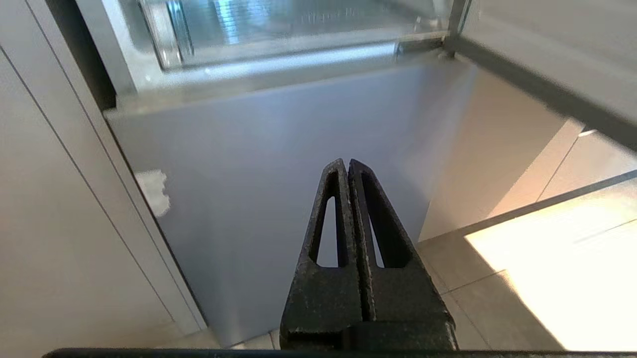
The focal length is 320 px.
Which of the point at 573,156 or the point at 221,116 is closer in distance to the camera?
the point at 221,116

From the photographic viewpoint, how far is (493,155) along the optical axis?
0.869 m

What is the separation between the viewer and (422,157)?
26.50 inches

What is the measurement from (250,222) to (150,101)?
0.917ft

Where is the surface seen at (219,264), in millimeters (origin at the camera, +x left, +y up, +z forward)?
(204, -177, 665)

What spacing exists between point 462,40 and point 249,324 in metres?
0.821

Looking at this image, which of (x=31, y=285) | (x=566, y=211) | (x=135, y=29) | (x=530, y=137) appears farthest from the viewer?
(x=566, y=211)

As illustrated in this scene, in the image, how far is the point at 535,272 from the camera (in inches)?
42.25

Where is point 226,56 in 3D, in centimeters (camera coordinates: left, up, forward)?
(13.4, 18.0, 47.1)

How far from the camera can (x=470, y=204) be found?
1002 millimetres

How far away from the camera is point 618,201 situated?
1266mm

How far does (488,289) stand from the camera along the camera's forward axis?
1.037m

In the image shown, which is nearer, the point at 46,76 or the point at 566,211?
the point at 46,76

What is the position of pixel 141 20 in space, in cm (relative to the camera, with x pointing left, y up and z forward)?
(23.4, 21.0, 42.5)

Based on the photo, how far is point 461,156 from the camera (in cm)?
82.1

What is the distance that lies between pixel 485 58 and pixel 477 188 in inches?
22.57

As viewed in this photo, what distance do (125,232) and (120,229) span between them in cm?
1.3

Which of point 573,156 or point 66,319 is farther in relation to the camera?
point 573,156

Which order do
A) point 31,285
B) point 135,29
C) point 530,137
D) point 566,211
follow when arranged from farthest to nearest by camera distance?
point 566,211 → point 530,137 → point 31,285 → point 135,29

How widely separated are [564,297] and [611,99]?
3.089ft

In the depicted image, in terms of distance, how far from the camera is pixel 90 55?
464mm

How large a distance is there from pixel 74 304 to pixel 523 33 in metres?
0.983

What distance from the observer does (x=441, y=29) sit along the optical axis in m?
0.532
